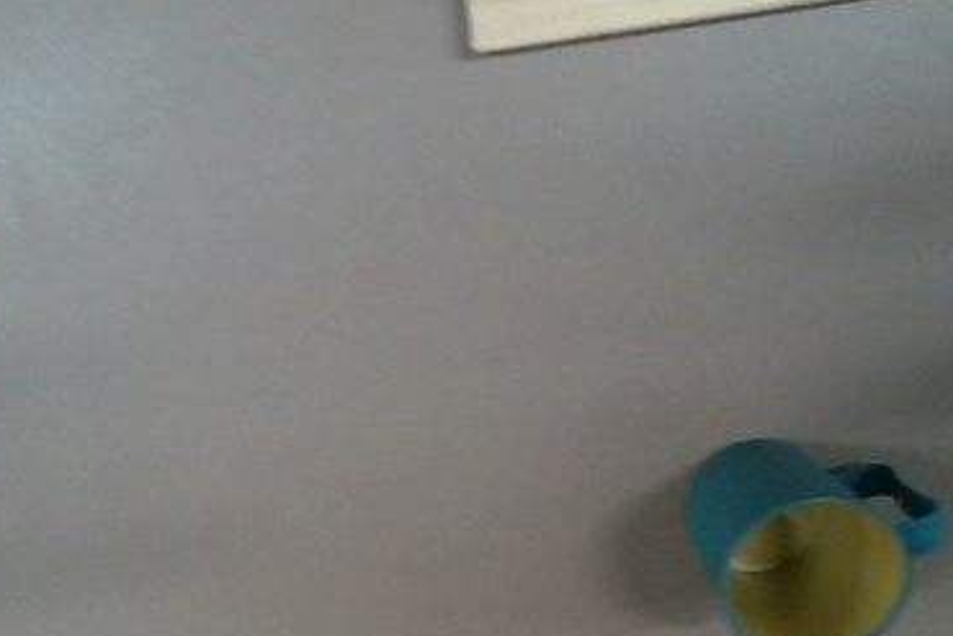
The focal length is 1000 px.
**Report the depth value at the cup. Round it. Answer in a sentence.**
I'd say 20 inches.

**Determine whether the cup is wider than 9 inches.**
no

